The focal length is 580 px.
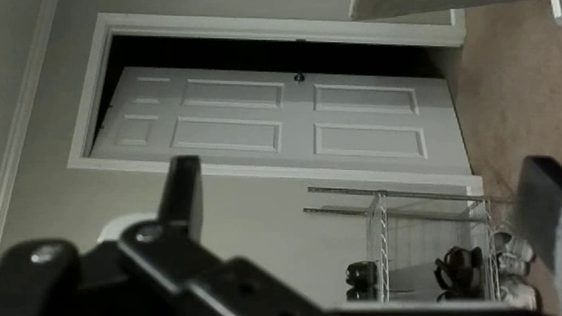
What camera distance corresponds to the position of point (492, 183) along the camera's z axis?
2.617 m

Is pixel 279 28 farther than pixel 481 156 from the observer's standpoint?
Yes

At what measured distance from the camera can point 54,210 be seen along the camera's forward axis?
2.854m

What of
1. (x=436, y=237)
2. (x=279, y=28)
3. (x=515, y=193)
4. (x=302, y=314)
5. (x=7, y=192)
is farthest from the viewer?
(x=279, y=28)

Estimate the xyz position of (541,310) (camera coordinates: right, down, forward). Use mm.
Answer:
(900, 527, 2102)

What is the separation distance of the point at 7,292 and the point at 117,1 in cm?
348.3

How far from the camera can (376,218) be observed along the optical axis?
8.767 feet

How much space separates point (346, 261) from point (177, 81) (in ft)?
4.894

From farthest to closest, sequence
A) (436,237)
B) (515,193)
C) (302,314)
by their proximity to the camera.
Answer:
1. (436,237)
2. (515,193)
3. (302,314)

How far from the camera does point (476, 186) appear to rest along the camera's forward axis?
2.780 metres

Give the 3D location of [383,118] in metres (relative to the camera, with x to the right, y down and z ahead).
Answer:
(0.568, -0.222, 3.267)

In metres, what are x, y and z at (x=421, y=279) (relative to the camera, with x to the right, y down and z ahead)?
(0.601, 0.520, 2.584)

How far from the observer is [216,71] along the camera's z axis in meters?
3.486

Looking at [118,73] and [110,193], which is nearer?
[110,193]

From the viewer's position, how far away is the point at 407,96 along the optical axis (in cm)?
339.2

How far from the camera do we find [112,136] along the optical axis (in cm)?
309.8

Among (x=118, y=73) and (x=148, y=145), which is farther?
(x=118, y=73)

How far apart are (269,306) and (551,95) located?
2264mm

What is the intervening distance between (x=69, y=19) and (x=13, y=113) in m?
0.665

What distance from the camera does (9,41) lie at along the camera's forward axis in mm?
2981

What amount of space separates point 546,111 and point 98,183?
203.7 cm

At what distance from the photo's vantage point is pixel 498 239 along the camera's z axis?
89.76 inches

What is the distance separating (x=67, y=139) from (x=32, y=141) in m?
0.202
